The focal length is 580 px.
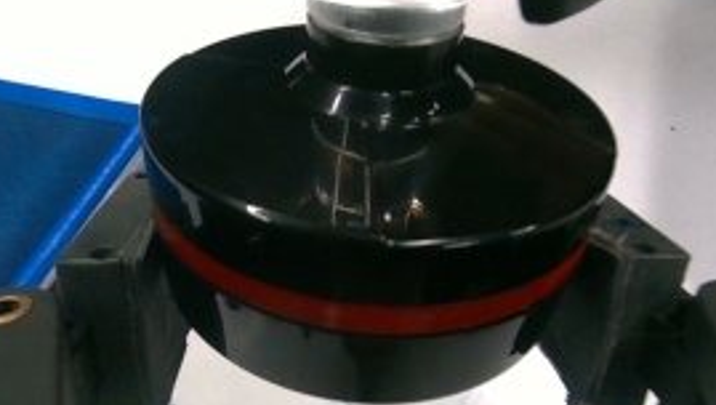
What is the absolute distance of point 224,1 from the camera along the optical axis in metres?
0.261

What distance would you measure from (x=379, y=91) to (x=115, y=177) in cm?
14.4

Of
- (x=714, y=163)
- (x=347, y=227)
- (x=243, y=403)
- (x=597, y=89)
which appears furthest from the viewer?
(x=597, y=89)

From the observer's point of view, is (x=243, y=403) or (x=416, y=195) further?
(x=243, y=403)

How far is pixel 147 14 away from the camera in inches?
10.10

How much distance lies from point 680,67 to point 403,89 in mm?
204

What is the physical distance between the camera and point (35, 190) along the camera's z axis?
17.1cm

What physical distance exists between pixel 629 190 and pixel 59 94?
0.623 ft

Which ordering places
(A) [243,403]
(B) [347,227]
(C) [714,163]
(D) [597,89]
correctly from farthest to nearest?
(D) [597,89]
(C) [714,163]
(A) [243,403]
(B) [347,227]

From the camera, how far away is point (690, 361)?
55mm

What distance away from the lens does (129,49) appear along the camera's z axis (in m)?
0.240

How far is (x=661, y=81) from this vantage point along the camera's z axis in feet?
0.709

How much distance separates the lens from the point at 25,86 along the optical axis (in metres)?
0.199

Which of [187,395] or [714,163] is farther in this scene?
[714,163]

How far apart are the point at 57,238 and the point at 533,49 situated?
7.17 inches

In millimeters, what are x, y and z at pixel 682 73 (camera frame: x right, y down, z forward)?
(116, -46, 219)

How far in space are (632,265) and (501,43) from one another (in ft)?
0.619

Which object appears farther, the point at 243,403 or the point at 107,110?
the point at 107,110

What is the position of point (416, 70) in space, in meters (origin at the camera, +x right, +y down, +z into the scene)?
(0.005, -0.012, 0.053)

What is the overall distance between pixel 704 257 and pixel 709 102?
68 millimetres

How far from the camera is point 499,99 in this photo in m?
0.062

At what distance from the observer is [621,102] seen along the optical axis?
0.209m

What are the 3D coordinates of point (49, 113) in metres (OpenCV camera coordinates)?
(-0.107, -0.031, 0.194)
